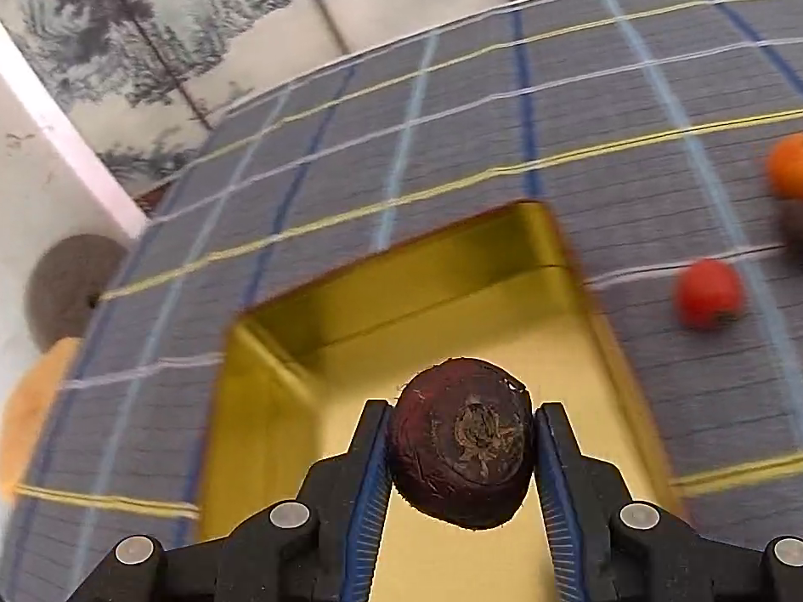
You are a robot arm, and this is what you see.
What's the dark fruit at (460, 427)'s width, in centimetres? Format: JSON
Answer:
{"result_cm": 3.0}
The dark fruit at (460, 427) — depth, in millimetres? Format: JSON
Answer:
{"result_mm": 101}
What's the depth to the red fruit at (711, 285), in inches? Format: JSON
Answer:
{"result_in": 8.0}
